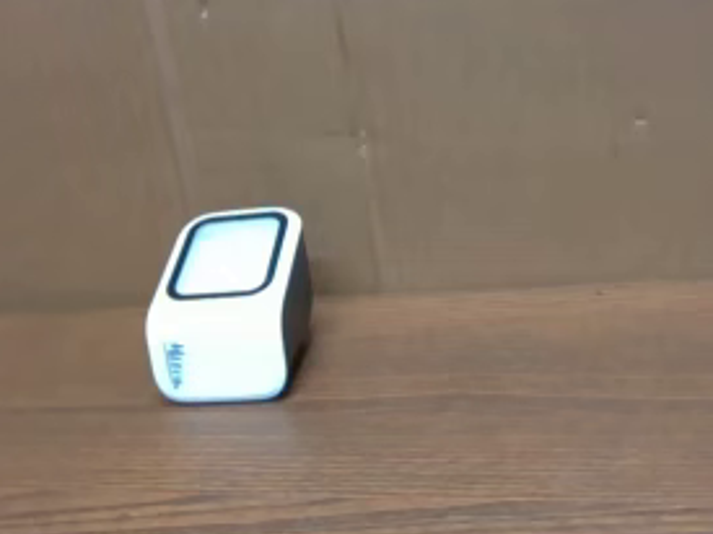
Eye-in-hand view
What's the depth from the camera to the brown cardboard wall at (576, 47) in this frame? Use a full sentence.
The range from the camera to the brown cardboard wall at (576, 47) is 57cm.

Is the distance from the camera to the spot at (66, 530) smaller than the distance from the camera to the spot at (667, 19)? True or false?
True.

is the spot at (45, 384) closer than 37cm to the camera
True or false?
False.

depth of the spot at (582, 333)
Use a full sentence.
The spot at (582, 333) has a depth from the camera of 55cm.

